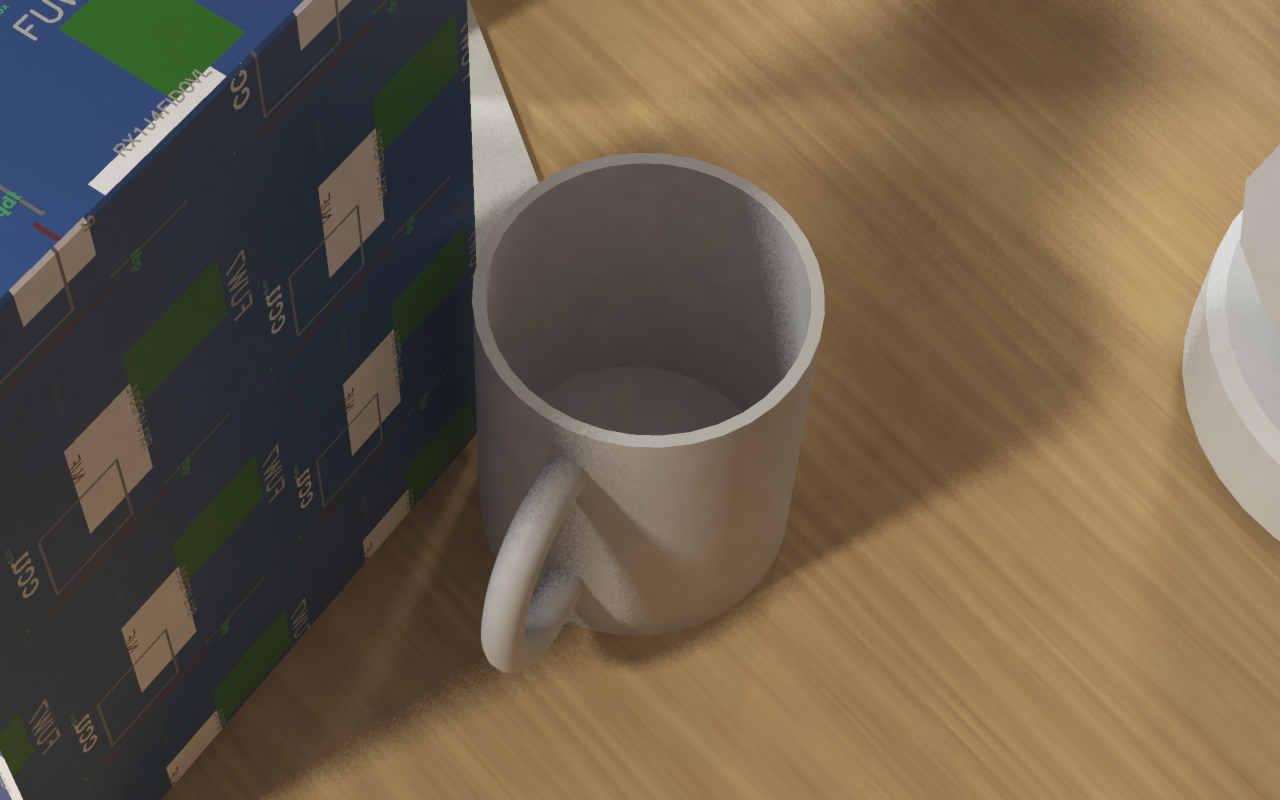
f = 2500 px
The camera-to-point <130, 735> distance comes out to 55 centimetres.
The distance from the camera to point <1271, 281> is 59 centimetres.
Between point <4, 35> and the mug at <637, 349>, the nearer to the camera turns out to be point <4, 35>.
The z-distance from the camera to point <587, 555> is 58 centimetres.
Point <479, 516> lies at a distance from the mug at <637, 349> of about 6 centimetres.
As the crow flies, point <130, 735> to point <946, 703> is 20 centimetres.
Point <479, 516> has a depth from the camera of 63 centimetres.
